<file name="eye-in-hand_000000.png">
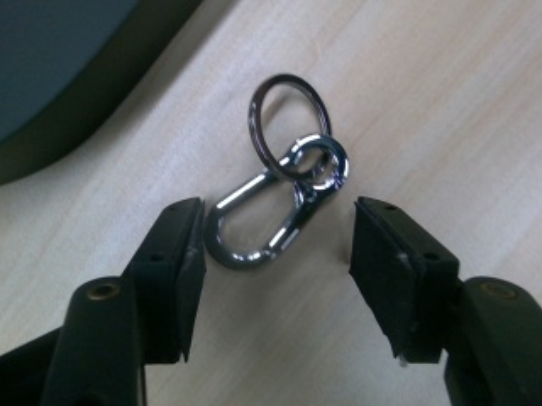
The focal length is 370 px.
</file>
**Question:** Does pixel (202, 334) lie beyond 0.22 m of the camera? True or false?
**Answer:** false

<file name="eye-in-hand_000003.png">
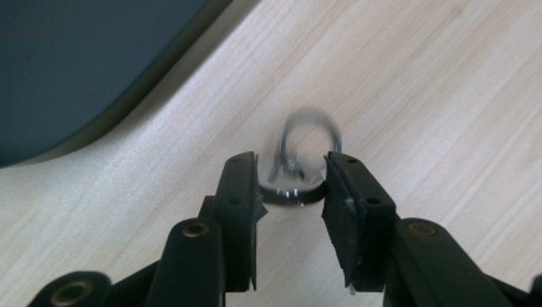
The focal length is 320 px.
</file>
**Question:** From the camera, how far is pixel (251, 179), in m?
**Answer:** about 0.091 m

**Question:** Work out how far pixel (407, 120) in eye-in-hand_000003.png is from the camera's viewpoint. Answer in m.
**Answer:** about 0.155 m

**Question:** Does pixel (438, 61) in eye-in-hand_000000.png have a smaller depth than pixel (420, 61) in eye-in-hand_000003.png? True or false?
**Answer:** true

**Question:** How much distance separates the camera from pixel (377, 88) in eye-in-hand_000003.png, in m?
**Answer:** about 0.152 m

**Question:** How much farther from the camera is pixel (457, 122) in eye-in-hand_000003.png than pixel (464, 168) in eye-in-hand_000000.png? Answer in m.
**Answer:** 0.042 m

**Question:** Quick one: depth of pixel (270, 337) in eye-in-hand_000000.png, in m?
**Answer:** about 0.114 m

